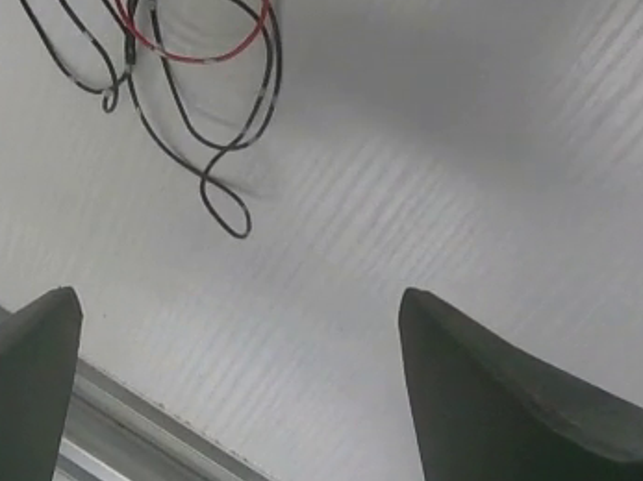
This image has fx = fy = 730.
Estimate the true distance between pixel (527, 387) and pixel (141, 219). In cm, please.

16.4

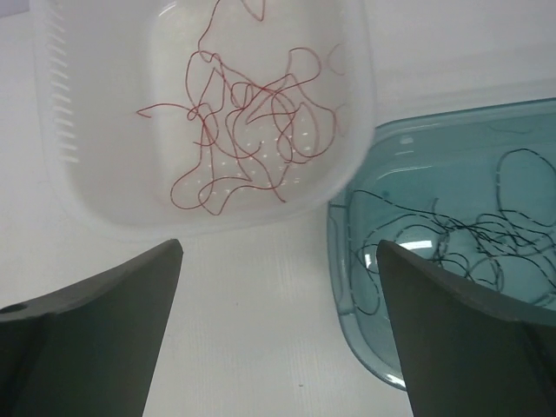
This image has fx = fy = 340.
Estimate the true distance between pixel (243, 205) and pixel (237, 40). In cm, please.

22.0

